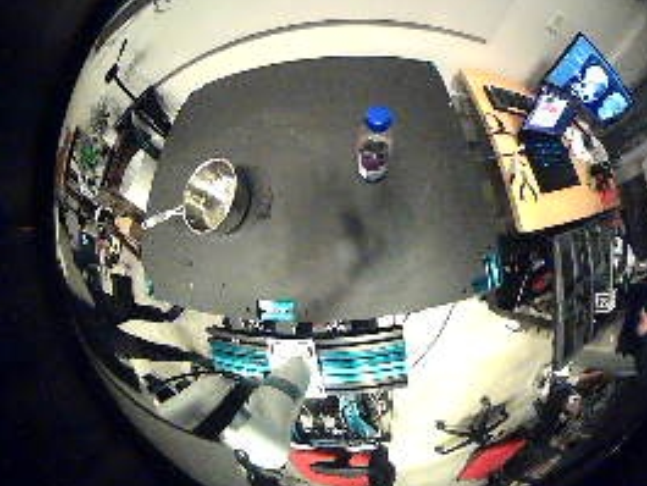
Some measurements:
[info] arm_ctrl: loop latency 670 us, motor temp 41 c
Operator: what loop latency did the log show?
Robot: 670 us
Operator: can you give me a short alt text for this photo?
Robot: fisheye view of a dark table in a robotics lab
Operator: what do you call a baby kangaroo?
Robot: a baby kangaroo is called a joey.
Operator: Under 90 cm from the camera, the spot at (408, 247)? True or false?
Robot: true
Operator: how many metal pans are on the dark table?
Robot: there's one metal pan on the table.
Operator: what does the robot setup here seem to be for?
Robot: tabletop handling of everyday objects
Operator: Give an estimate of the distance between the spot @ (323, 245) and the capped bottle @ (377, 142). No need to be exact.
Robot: Around 25 cm, point to point.
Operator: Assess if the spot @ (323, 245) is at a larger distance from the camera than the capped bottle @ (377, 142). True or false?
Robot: true
